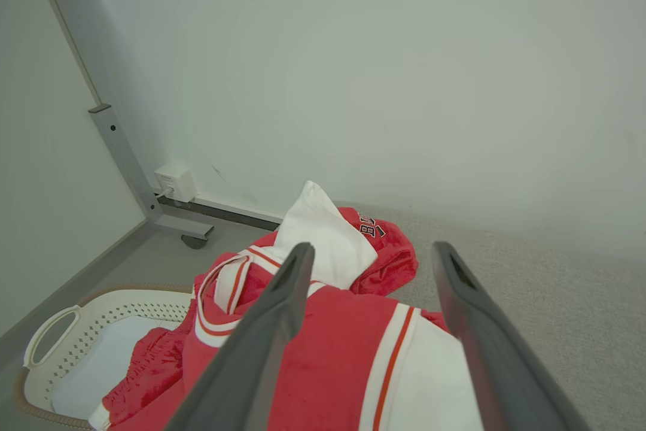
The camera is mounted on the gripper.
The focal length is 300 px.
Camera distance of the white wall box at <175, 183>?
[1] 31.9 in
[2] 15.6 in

[1] 31.9 in

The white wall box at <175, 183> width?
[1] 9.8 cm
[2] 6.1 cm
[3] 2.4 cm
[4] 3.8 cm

[1] 9.8 cm

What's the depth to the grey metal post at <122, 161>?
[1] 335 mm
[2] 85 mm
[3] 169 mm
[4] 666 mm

[4] 666 mm

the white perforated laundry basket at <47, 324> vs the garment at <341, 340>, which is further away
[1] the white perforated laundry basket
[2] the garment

[1] the white perforated laundry basket

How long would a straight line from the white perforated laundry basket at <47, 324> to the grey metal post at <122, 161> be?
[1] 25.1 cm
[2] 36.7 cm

[2] 36.7 cm

